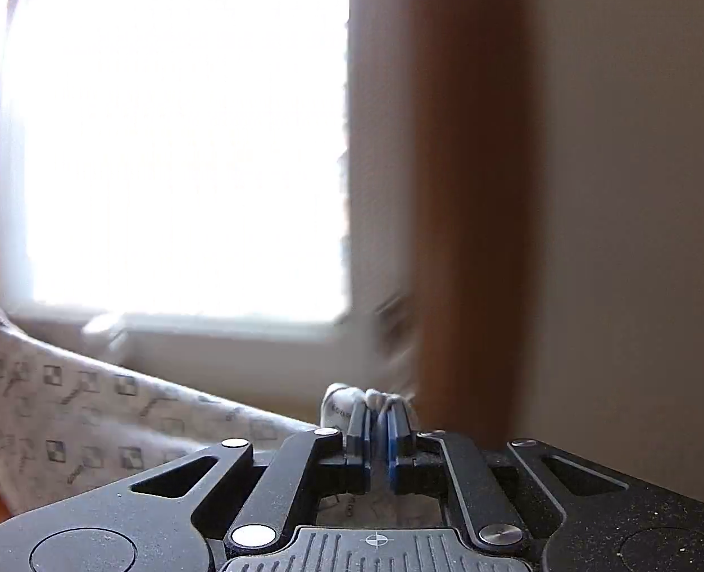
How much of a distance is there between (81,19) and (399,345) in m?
0.670

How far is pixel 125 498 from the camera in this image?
0.200ft

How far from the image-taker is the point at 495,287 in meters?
0.271

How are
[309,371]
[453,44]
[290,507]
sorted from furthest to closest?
[309,371], [453,44], [290,507]

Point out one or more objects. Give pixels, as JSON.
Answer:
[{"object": "garment", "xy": [89, 421]}]

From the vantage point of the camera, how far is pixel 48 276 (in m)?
0.533

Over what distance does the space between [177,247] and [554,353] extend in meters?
0.418

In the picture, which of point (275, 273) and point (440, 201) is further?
point (275, 273)

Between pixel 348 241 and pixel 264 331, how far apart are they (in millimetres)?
130

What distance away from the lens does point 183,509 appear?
6.1cm

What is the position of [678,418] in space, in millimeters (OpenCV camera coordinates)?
(270, 106, 264)

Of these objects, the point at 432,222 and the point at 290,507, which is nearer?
the point at 290,507

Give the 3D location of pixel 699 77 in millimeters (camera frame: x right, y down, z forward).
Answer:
(262, -167, 213)

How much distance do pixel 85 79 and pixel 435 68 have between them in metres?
0.517

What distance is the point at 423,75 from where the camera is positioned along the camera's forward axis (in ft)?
0.852

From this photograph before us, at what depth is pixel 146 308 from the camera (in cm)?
50.1

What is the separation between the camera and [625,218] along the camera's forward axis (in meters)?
0.249

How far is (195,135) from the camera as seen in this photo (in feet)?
1.491
